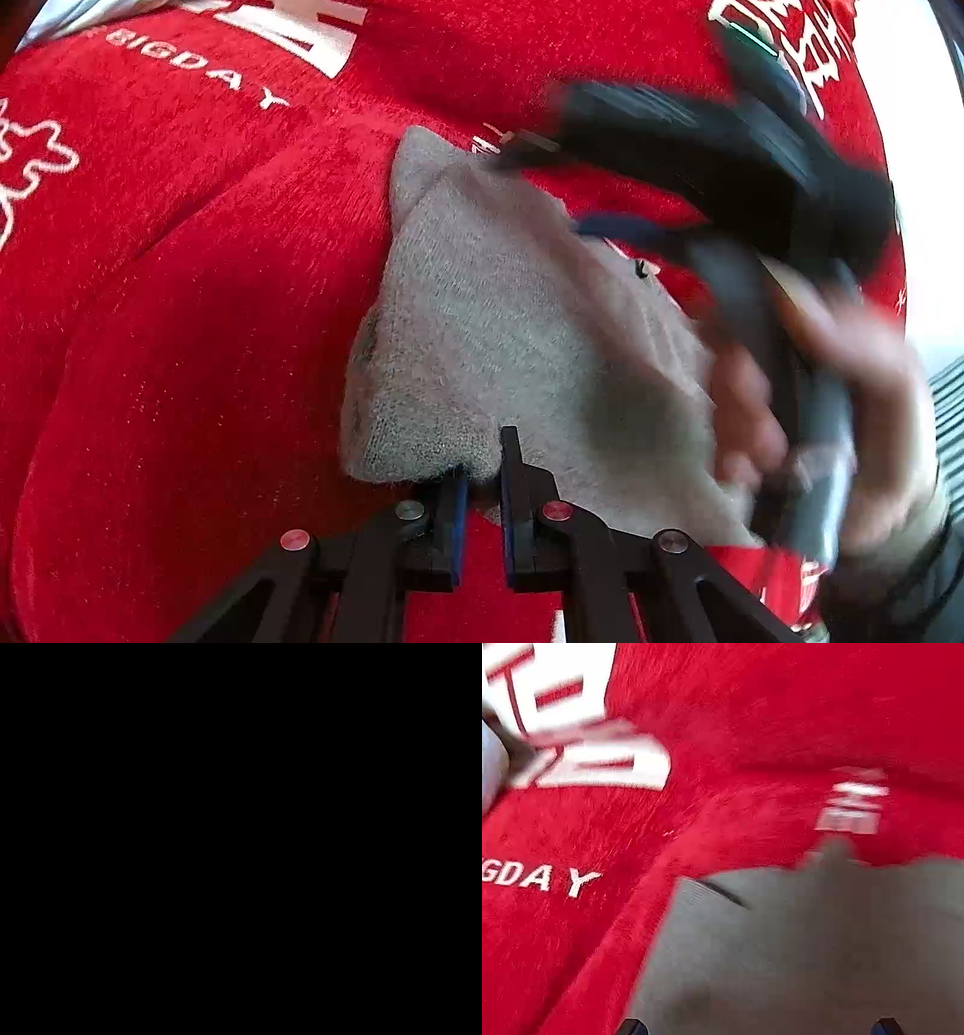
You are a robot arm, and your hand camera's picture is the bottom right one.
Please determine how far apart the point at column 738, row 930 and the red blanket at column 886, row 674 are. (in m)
They're about 0.147 m apart.

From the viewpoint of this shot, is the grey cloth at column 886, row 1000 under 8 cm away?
no

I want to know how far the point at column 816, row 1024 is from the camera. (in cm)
About 13.3 cm from the camera.

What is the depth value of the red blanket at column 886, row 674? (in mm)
About 151 mm.

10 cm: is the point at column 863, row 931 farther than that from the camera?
yes

